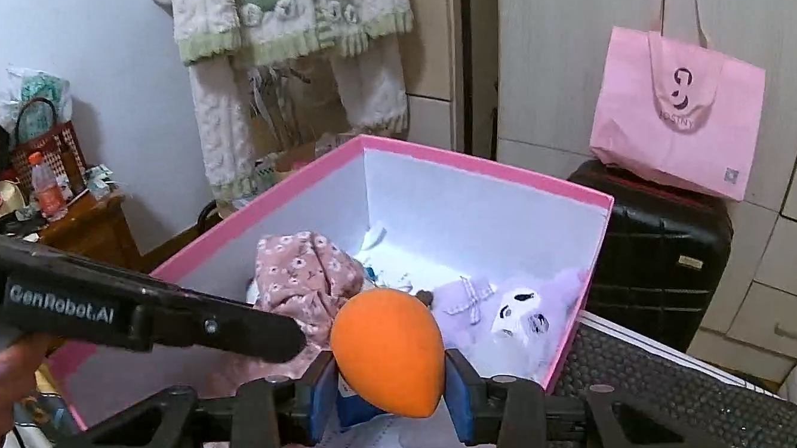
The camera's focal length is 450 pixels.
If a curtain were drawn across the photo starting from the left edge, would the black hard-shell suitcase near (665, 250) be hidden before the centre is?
no
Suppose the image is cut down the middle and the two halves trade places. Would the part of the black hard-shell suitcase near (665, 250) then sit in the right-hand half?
no
